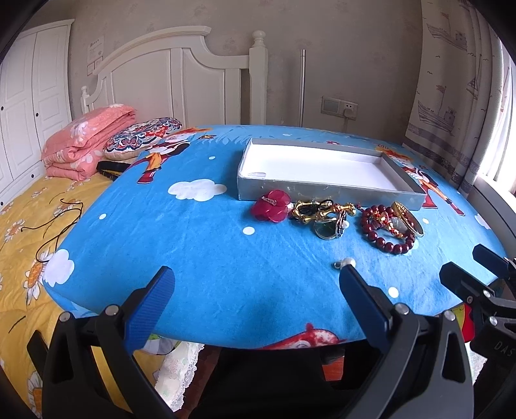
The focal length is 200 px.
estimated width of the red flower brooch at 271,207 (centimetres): 3.8
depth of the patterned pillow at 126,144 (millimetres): 609
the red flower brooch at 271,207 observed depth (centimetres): 21.6
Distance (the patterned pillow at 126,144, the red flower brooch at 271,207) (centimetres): 69.6
